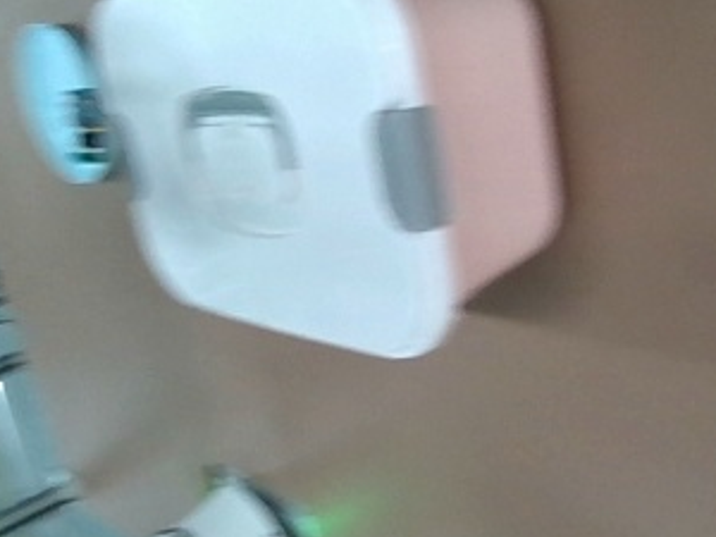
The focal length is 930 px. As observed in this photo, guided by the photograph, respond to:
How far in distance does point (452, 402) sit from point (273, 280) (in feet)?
0.734

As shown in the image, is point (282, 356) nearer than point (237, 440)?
Yes

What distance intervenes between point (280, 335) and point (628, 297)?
44.2 cm

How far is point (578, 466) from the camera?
2.224 feet

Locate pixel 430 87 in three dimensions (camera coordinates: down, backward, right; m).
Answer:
(-0.095, -0.485, 0.039)

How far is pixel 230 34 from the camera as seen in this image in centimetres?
56.7

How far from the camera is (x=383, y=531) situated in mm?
924

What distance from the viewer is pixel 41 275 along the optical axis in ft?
4.643

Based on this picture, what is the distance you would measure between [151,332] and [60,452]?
22.52 inches

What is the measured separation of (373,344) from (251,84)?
0.562 ft

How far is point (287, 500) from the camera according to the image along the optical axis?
106.2cm

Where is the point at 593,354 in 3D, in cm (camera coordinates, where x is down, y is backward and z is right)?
(6.0, -63.0, 16.4)

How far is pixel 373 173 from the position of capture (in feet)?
1.665

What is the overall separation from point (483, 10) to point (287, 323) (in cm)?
24.0

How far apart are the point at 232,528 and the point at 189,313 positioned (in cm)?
25.1

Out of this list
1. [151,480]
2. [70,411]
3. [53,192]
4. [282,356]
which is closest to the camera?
[282,356]

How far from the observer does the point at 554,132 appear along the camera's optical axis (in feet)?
1.941

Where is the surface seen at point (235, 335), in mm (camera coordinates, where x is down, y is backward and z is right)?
(73, -1024, -130)

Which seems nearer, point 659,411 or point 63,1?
point 659,411

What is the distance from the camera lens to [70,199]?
48.93 inches

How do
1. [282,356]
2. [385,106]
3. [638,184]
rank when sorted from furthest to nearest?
[282,356]
[638,184]
[385,106]

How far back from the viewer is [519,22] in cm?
55.5

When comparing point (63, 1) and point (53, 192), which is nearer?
point (63, 1)
